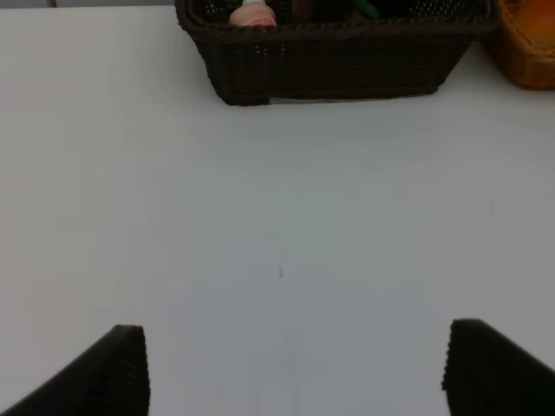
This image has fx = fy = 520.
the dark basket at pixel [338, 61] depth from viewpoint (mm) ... 508
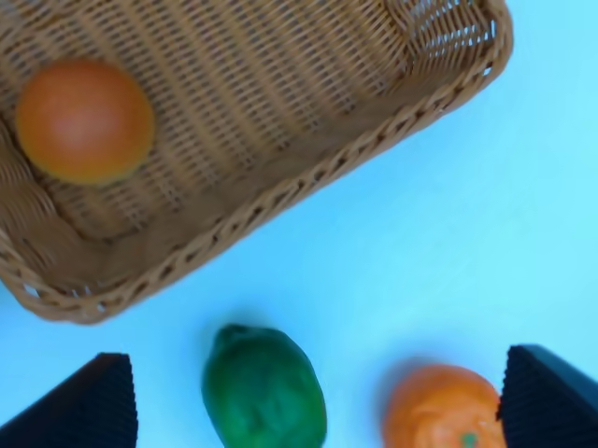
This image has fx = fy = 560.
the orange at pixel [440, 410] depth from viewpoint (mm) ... 300
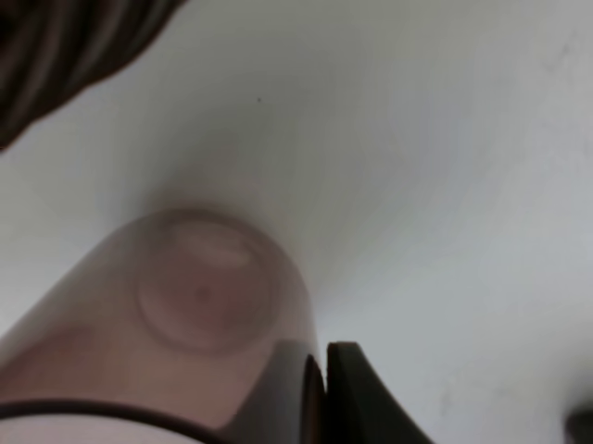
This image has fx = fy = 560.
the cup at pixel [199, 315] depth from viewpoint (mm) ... 158
